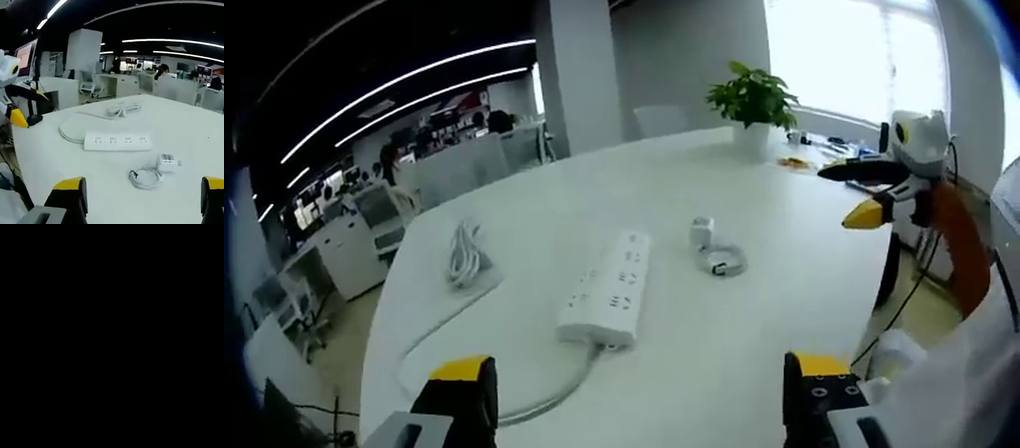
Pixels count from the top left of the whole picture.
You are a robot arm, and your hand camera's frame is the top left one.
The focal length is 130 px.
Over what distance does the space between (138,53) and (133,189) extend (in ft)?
18.596

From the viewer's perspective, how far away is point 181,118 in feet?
2.204

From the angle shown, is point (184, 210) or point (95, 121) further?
point (95, 121)

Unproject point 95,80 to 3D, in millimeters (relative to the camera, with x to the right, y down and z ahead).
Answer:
(-477, -868, 3627)

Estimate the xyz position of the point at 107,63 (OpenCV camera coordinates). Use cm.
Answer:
(-29.5, -213.2, 556.0)

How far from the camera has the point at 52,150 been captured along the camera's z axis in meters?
0.374

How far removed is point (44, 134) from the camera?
0.462m

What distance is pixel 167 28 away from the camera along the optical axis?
11.999 feet

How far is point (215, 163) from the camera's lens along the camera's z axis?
290mm

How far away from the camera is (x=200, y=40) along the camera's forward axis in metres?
3.352

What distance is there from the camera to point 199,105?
1.761 meters

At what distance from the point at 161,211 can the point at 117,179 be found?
122mm

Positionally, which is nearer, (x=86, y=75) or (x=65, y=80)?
(x=65, y=80)

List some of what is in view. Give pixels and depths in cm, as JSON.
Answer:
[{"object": "charger", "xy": [165, 162], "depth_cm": 27.8}]

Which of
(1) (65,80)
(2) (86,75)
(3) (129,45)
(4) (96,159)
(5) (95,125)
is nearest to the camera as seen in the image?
(4) (96,159)

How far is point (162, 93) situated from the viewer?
1.408 m

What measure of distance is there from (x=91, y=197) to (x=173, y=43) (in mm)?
5576

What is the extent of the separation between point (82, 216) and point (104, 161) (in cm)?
27.6
